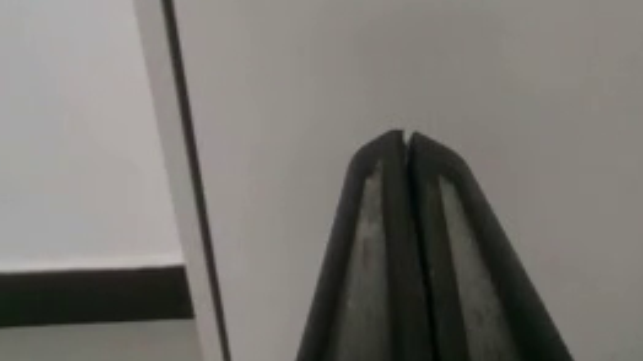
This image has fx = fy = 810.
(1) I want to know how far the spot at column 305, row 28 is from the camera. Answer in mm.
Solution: 250 millimetres
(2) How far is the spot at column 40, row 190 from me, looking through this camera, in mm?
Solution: 651 millimetres
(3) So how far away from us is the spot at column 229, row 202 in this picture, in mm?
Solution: 294 millimetres
